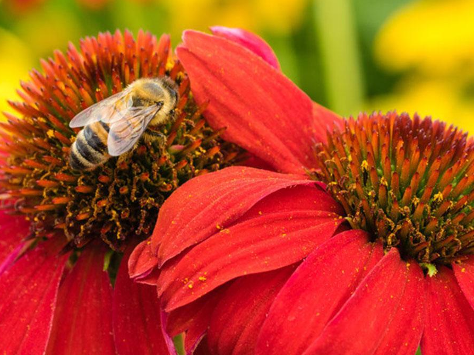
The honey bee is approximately 6mm in width.
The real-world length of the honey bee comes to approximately 14mm.
